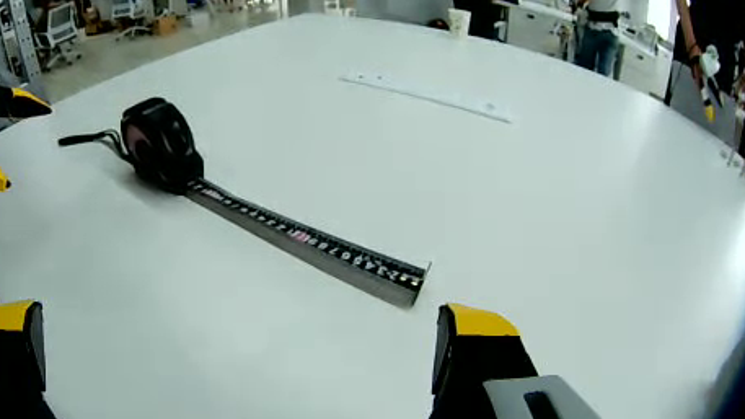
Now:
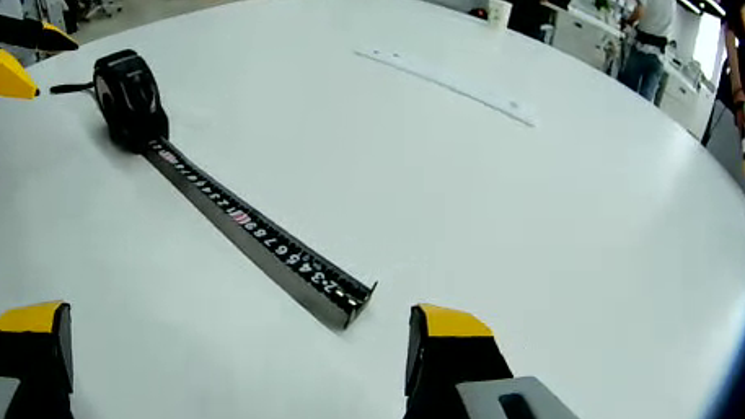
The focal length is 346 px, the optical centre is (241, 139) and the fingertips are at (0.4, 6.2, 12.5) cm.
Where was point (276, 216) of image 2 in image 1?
[327, 230]
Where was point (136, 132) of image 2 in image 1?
[172, 175]
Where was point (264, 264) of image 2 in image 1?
[333, 271]
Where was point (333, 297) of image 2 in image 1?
[399, 282]
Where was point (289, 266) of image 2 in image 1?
[357, 266]
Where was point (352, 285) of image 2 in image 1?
[410, 269]
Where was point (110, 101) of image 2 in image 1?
[146, 147]
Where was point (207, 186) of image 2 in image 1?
[260, 215]
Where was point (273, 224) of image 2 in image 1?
[330, 236]
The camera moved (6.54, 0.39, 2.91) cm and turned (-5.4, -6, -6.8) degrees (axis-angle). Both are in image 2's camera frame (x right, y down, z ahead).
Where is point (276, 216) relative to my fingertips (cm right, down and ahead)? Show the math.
Match in image 1: (327, 230)
Lens distortion: small
Corrected for the turn = (327, 230) rotated by (5.4, 6, 6.8) degrees = (355, 210)
Disparity in x = 355 − 276 = 79 px
Pixels from centre = 355 − 241 = 114 px
Depth = (focal length × move right − pixels from centre × move ahead) / disparity = (346 × 6.54 − 114 × 2.91) / 79 = (2262.84 − 331.74) / 79 = 1931.1 / 79 = 24.4 cm
Right of the camera = (x − centre x) × depth / focal length = (276 − 241) × 24.4 / 346 = 2.5 cm
Down from the camera = (y − centre y) × depth / focal length = (216 − 139) × 24.4 / 346 = 5.4 cm
From the fingertips = (right, down, depth) − fingertips = (2.5, 5.4, 24.4) − (0.4, 6.2, 12.5) = (2.1, -0.8, 11.9) cm
Between the fingers? no
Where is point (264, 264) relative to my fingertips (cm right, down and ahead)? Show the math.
Match in image 1: (333, 271)
Lens distortion: small
Corrected for the turn = (333, 271) rotated by (5.4, 6, 6.8) degrees = (355, 250)
Disparity in x = 355 − 264 = 91 px
Pixels from centre = 355 − 241 = 114 px
Depth = (focal length × move right − pixels from centre × move ahead) / disparity = (346 × 6.54 − 114 × 2.91) / 91 = (2262.84 − 331.74) / 91 = 1931.1 / 91 = 21.2 cm
Right of the camera ≈ 1.5 cm
Down from the camera ≈ 8.1 cm
From the fingertips = (right, down, depth) − fingertips = (1.5, 8.1, 21.2) − (0.4, 6.2, 12.5) = (1.1, 1.9, 8.7) cm
Between the fingers? no
